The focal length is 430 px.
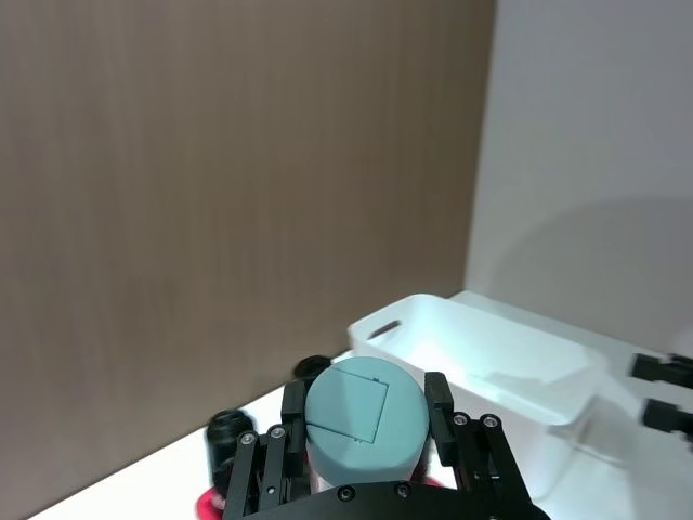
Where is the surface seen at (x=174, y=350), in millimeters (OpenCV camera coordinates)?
(-206, 115, 504)

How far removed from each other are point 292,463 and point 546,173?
796 mm

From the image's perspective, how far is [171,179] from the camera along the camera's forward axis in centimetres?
45.6

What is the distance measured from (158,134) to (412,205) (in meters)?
0.46

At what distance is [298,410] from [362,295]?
571mm

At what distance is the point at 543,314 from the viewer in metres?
0.86

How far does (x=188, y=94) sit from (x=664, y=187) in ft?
2.35

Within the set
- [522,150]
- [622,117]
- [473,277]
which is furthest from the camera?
[473,277]

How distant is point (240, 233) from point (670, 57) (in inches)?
27.11

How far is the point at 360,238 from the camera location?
69.8cm

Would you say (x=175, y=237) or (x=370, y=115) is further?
(x=370, y=115)

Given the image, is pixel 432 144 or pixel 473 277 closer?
pixel 432 144

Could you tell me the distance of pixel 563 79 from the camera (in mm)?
752

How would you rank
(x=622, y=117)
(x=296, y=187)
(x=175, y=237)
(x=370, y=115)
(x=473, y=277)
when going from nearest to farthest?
(x=175, y=237) < (x=296, y=187) < (x=370, y=115) < (x=622, y=117) < (x=473, y=277)

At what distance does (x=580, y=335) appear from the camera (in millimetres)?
791

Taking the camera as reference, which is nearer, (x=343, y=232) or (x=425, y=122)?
(x=343, y=232)

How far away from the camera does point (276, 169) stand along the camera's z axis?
551 mm

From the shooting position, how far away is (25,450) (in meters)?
0.41

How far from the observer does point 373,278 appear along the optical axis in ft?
2.44

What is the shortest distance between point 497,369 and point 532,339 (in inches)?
3.01

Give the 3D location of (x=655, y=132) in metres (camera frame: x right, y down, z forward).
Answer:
(0.489, -0.192, 0.672)

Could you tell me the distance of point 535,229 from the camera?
2.760 feet

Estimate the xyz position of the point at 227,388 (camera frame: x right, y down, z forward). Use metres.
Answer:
(-0.162, 0.182, 0.574)
